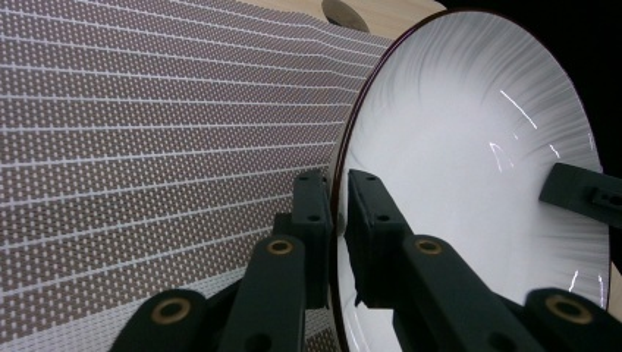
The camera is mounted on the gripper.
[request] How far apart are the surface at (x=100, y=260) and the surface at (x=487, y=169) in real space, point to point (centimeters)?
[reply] 18.9 cm
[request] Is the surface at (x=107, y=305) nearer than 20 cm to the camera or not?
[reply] Yes
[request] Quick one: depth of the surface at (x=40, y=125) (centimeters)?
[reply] 10.8 cm
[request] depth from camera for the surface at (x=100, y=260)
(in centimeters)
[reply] 10.0 cm
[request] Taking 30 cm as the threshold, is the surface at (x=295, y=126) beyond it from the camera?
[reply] No
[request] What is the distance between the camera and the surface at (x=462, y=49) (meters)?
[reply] 0.151 m
